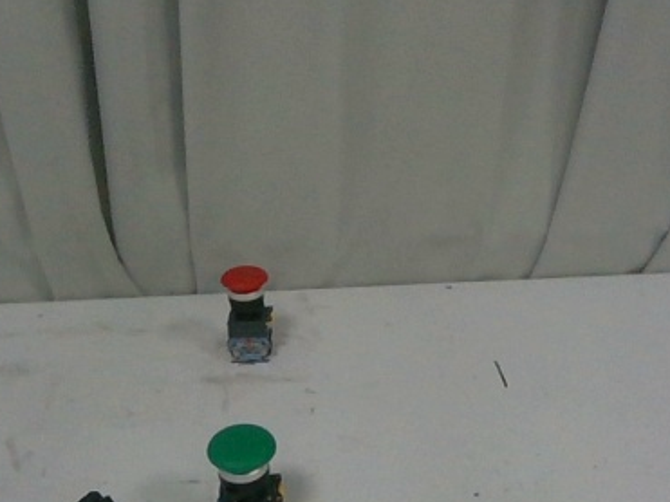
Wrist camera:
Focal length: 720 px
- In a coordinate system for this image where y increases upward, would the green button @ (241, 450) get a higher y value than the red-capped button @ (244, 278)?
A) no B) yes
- A
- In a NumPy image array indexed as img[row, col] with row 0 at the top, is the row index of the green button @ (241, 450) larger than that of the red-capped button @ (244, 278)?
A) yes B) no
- A
